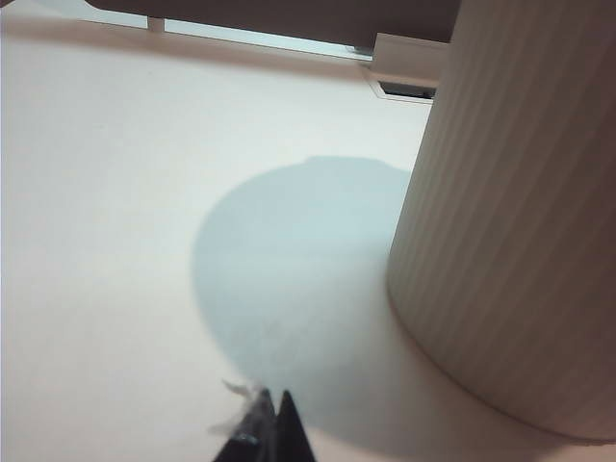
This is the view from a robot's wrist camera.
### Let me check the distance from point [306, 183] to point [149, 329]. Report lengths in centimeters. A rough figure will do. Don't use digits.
Nineteen centimetres

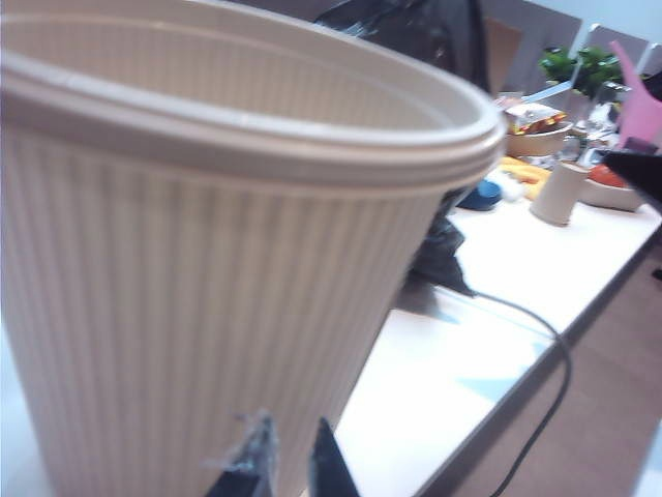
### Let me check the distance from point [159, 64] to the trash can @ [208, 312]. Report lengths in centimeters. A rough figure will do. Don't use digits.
Nineteen centimetres

